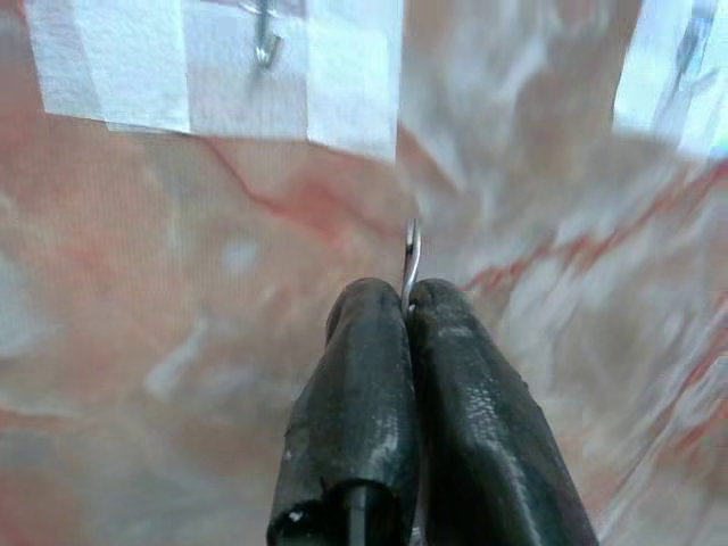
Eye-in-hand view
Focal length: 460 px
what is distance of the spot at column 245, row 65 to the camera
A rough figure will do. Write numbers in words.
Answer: Five inches
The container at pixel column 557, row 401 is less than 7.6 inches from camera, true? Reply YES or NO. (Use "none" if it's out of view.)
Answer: none
